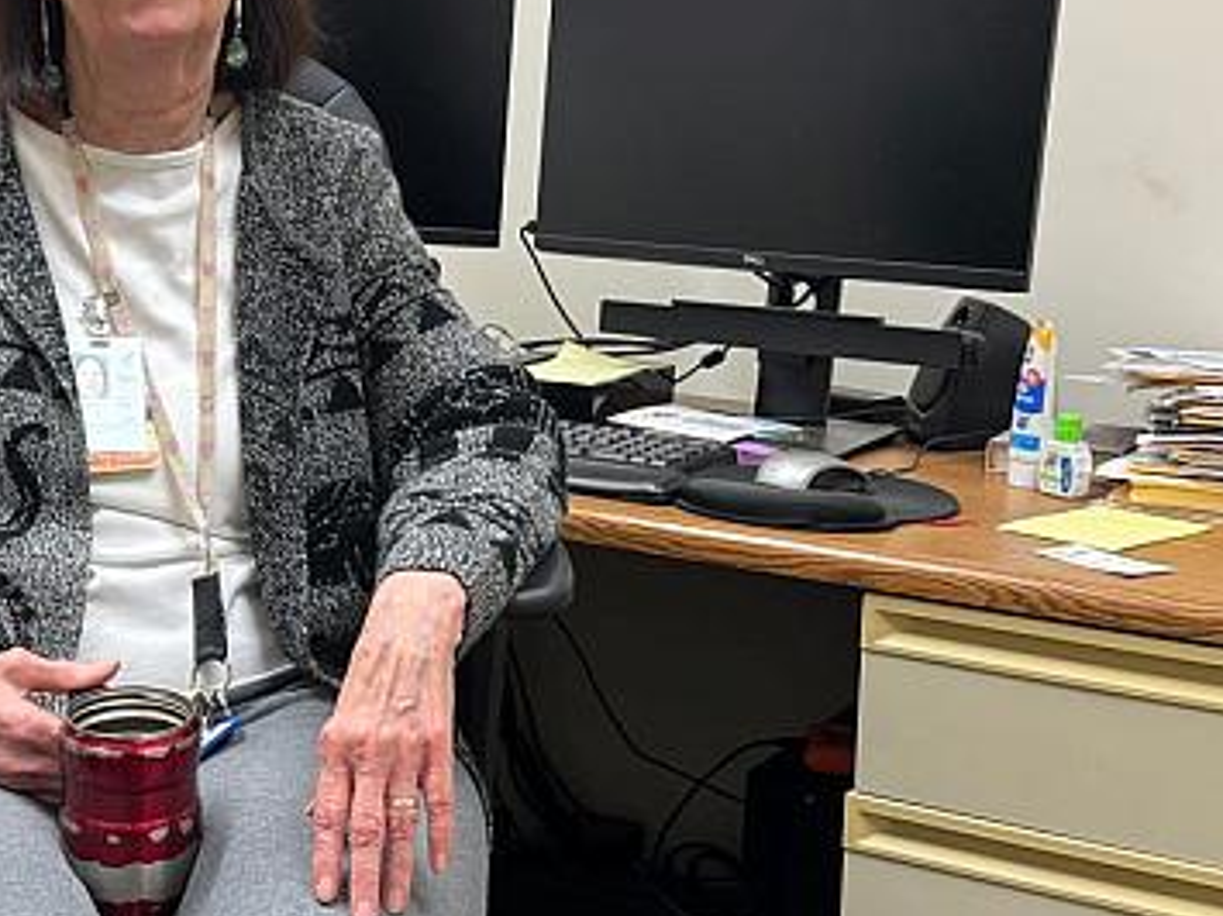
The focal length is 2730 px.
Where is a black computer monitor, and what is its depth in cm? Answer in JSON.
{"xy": [804, 115], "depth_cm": 234.2}
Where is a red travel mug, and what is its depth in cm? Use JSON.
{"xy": [132, 817], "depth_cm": 163.0}
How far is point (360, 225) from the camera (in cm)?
192.8
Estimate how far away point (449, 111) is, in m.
2.522
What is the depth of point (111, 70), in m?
1.876
